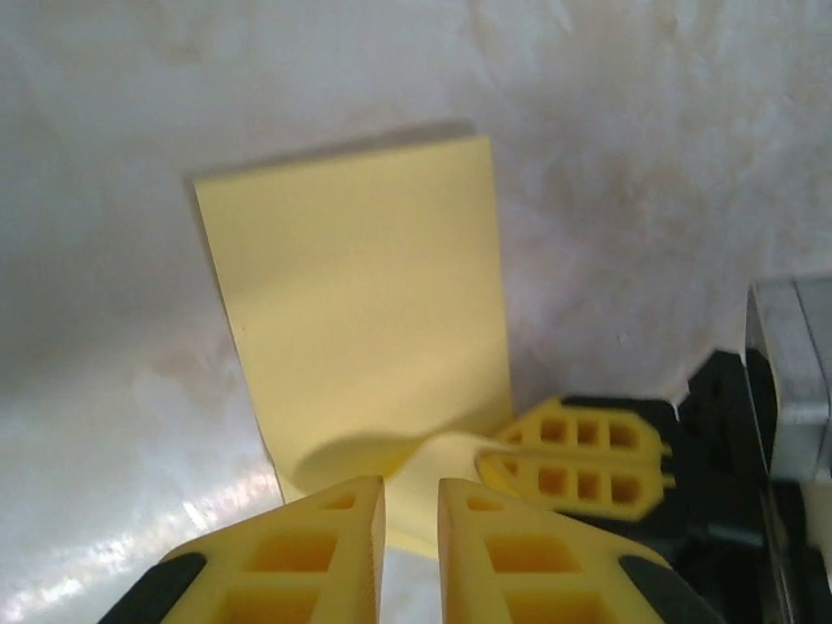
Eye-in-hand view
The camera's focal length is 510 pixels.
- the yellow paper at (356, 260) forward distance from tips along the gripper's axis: 8.0 centimetres
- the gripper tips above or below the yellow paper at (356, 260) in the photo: below
